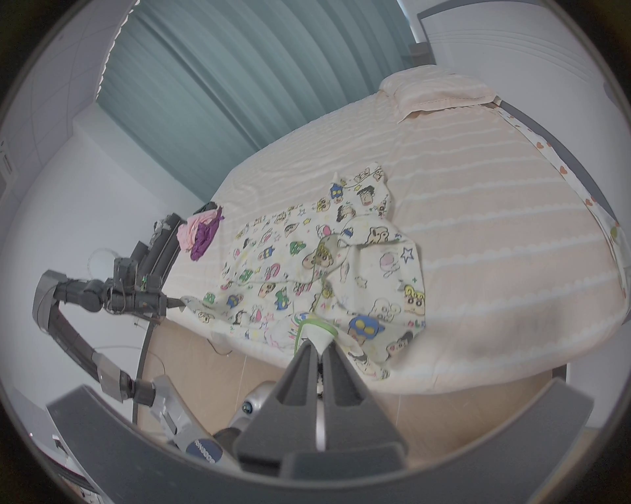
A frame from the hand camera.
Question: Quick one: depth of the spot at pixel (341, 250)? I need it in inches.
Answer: 13.2

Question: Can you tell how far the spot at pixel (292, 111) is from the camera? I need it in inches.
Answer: 50.6

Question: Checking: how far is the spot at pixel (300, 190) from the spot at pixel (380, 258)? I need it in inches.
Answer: 15.5

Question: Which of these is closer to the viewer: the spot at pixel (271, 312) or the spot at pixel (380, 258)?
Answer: spot at pixel (380, 258)

